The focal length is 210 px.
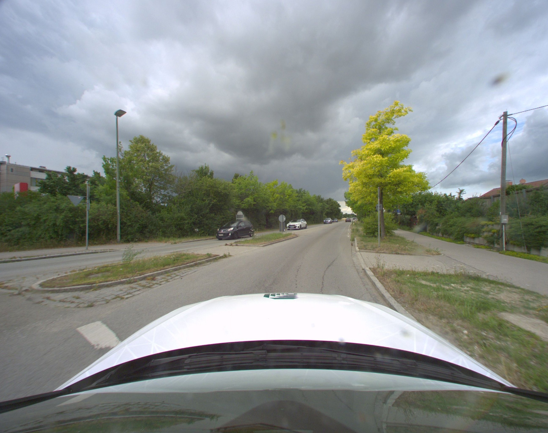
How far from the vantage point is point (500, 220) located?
32.2 ft

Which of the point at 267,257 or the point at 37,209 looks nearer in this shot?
the point at 267,257

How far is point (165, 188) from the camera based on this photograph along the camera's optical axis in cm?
2073

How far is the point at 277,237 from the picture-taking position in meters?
14.2

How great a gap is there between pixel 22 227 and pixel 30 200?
8.67 feet

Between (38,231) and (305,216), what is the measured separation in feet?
149

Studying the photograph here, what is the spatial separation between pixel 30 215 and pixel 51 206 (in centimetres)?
92

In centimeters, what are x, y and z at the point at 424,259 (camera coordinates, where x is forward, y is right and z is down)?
(685, 488, 146)

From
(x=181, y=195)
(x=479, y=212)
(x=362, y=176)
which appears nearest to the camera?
(x=362, y=176)

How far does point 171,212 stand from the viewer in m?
17.2

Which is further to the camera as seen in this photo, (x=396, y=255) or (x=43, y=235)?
(x=43, y=235)

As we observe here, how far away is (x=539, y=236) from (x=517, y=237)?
95cm

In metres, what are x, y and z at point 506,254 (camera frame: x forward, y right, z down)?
(8.46, 9.44, 1.59)

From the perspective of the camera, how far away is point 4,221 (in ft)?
35.0

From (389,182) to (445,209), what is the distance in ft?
43.3

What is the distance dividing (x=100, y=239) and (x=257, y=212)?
17.3 meters

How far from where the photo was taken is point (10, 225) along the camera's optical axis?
10.7 meters

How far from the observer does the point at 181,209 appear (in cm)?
1702

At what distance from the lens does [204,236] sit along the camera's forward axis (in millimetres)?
17044

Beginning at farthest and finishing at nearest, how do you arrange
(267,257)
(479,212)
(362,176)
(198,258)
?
(479,212) > (362,176) > (267,257) > (198,258)

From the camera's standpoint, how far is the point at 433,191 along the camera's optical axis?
3043cm

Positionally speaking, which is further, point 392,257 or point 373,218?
point 373,218

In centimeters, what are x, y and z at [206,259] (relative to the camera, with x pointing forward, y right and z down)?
(716, -250, 152)
